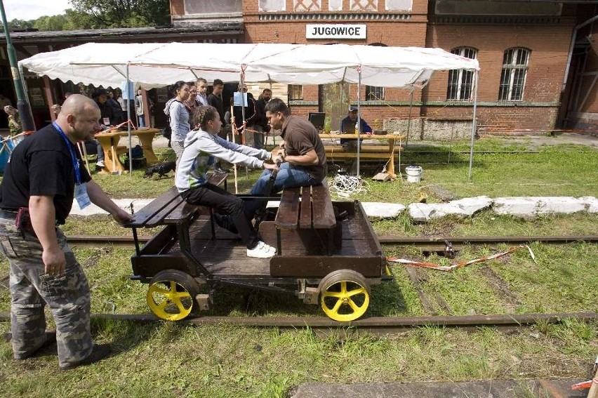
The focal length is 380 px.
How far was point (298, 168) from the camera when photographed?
4.53 m

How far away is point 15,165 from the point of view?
8.34 ft

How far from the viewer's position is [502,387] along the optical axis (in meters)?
2.61

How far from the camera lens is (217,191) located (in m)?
4.01

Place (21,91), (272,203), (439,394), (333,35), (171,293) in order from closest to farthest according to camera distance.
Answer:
(439,394), (171,293), (272,203), (21,91), (333,35)

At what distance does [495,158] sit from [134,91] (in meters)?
11.1

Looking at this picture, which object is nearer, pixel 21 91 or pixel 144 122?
pixel 21 91

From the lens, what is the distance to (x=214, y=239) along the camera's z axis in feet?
14.5

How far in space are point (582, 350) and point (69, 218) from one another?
6942 millimetres

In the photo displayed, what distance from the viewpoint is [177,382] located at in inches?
111

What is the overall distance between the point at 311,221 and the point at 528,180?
7.24 meters

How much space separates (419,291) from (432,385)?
59.6 inches

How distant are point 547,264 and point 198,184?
422 centimetres

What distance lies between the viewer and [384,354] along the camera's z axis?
122 inches

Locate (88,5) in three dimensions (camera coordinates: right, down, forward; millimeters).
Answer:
(-20869, -19098, 37406)

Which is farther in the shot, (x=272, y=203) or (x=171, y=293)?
(x=272, y=203)

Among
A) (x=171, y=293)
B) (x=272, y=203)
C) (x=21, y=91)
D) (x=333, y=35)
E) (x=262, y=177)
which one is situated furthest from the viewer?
(x=333, y=35)

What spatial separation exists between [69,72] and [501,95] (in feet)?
52.4

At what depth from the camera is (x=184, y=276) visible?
3.40m

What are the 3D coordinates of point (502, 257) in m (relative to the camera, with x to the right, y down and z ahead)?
(2.59, 0.75, 4.82)

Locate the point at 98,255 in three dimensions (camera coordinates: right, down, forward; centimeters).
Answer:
(-266, 75, 502)

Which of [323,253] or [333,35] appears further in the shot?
[333,35]

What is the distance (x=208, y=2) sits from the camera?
16.4 metres
